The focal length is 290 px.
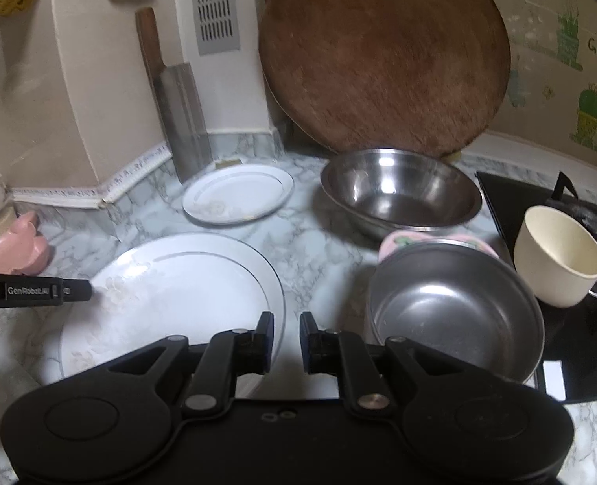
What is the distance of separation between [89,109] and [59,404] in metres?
0.36

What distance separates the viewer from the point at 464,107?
13.85 inches

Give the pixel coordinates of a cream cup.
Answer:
[558,257]

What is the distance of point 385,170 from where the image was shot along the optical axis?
1.220 feet

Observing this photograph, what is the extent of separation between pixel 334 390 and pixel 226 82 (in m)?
0.46

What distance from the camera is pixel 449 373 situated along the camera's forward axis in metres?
0.07

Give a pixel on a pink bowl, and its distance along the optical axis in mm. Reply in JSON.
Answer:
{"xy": [393, 244], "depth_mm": 205}

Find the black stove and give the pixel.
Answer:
[531, 202]

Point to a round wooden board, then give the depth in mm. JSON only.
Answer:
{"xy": [381, 61], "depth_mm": 339}

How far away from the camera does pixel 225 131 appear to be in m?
0.47

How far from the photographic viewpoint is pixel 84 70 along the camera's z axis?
0.24m

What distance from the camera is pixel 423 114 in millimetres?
378

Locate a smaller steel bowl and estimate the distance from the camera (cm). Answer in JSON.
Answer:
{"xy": [456, 312], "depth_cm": 19.2}

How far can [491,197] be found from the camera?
1.205ft

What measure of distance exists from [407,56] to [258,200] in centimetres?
29.2

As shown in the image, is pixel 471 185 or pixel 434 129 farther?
pixel 434 129

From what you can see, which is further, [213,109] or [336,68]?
[213,109]

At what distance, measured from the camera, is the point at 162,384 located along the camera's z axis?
60 mm

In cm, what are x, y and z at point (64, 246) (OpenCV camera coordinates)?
(-35.4, 0.3, 34.2)

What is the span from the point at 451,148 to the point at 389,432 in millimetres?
459

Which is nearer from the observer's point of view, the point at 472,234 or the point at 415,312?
the point at 415,312

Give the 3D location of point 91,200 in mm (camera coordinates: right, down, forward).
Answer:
(-277, -59, 321)

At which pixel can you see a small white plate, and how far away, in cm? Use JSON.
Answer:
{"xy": [238, 194], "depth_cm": 39.6}
